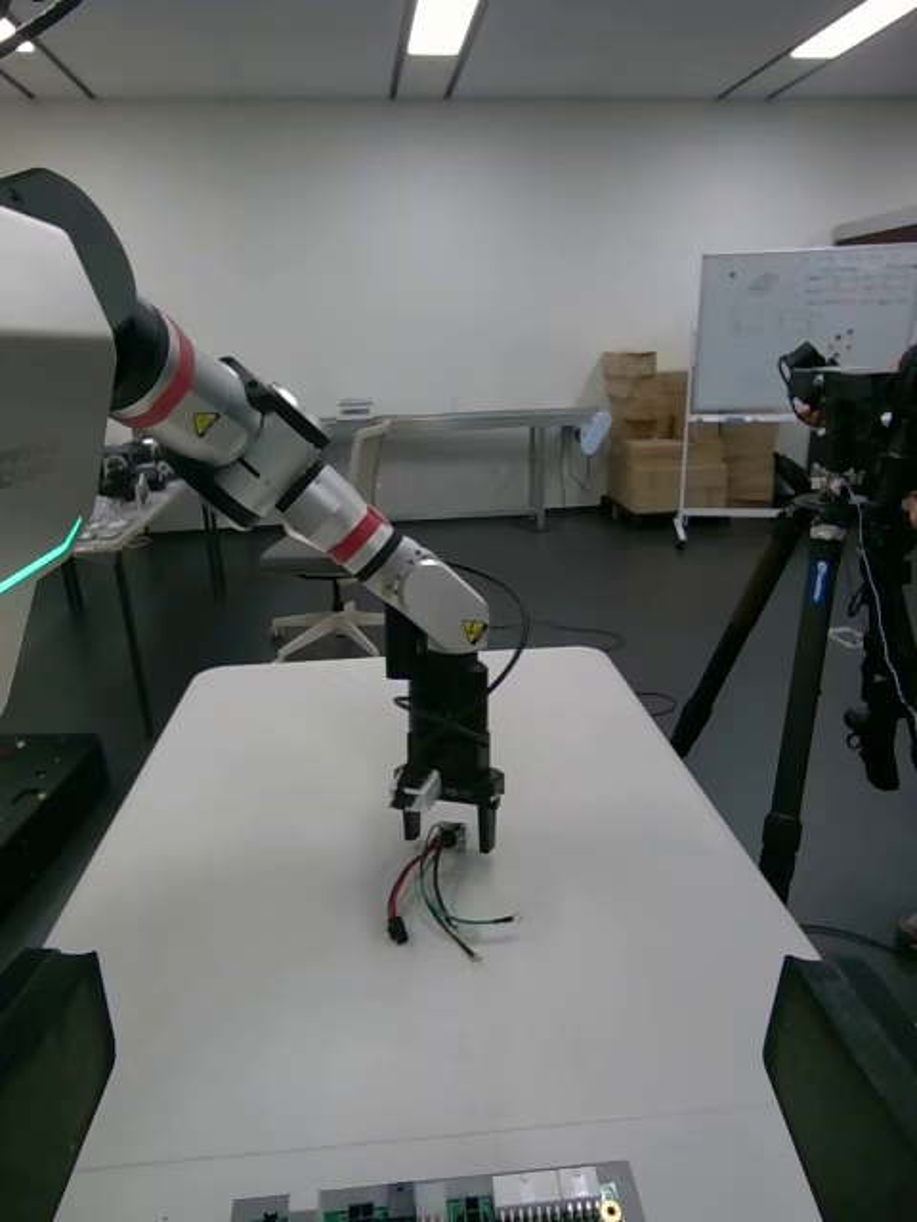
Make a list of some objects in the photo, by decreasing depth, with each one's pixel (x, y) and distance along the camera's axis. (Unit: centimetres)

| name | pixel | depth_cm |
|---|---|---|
| cardboard box | [623, 430] | 518.4 |
| grey folding table | [535, 421] | 514.5 |
| cardboard box | [619, 388] | 510.9 |
| cardboard box | [644, 409] | 510.7 |
| cardboard box | [749, 480] | 508.0 |
| cardboard box | [616, 363] | 506.7 |
| cardboard box | [671, 382] | 505.4 |
| cardboard box | [637, 487] | 505.2 |
| cardboard box | [746, 440] | 499.6 |
| cardboard box | [637, 451] | 498.3 |
| whiteboard | [856, 306] | 427.3 |
| office chair | [287, 556] | 296.2 |
| grey folding table | [109, 545] | 235.7 |
| black camera tripod | [889, 642] | 101.6 |

